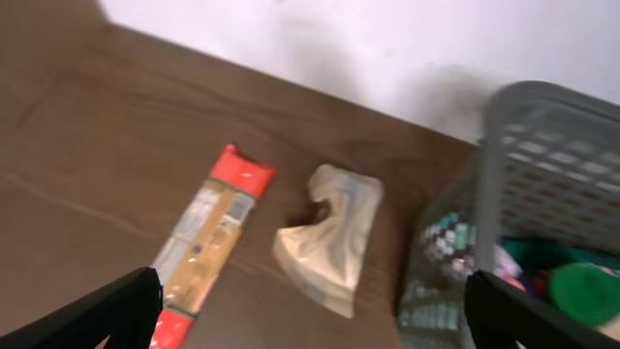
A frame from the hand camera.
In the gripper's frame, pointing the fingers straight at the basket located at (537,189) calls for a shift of 28.4 centimeters right and 11.8 centimeters down.
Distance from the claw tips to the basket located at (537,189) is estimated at 41.4 centimeters.
